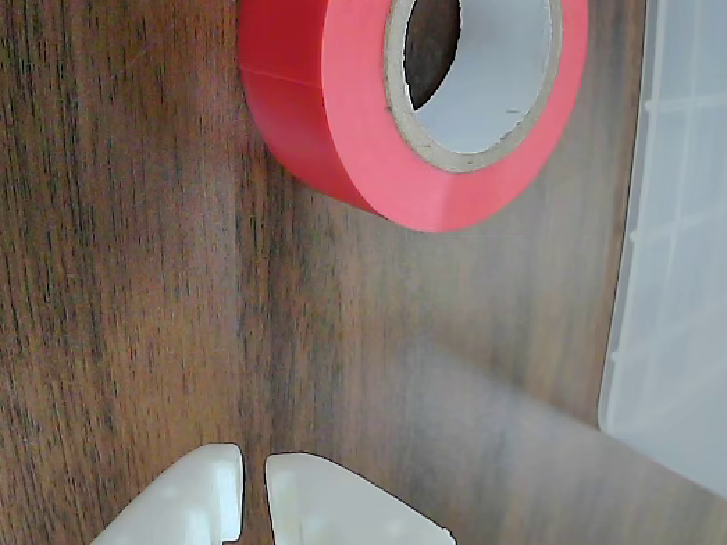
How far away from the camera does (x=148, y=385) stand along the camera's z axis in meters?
0.154

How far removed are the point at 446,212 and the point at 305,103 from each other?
0.049 metres

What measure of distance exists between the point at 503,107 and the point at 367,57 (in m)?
0.054

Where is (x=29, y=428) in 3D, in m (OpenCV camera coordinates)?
(-0.083, 0.040, 0.137)

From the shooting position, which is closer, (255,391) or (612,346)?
(255,391)

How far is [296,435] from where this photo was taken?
18.4 centimetres

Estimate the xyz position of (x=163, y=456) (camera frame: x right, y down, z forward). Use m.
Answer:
(-0.054, 0.050, 0.160)

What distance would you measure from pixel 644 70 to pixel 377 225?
14.8 centimetres

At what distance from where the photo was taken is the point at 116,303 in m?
0.143

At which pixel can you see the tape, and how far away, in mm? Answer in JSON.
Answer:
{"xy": [324, 84], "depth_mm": 118}

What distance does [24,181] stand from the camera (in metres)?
0.121

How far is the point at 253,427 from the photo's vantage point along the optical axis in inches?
6.88

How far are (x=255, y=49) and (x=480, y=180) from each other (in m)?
0.066

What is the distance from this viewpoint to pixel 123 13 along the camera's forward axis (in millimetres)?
121

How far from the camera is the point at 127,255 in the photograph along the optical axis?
14.1cm

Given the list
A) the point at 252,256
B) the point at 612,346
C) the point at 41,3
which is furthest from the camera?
the point at 612,346

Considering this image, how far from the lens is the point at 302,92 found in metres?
0.124
